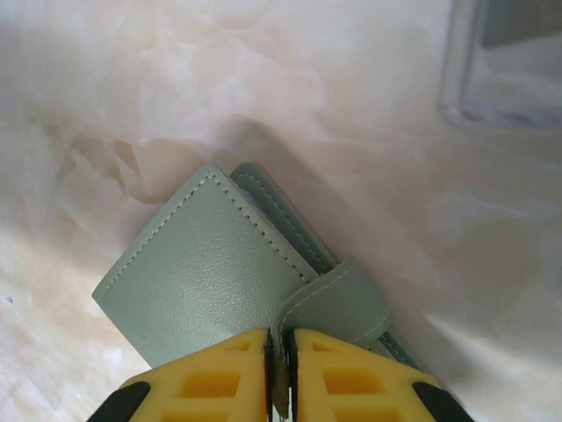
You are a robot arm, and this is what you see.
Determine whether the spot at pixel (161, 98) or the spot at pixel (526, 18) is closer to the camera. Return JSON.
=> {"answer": "spot at pixel (526, 18)"}
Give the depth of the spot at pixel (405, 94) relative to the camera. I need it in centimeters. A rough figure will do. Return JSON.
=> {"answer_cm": 9}
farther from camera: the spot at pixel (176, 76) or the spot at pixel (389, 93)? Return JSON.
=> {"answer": "spot at pixel (176, 76)"}
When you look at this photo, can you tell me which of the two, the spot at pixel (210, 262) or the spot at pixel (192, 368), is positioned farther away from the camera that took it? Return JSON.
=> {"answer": "spot at pixel (210, 262)"}
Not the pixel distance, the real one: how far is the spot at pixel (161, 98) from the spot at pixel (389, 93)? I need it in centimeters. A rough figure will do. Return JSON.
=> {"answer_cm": 7}
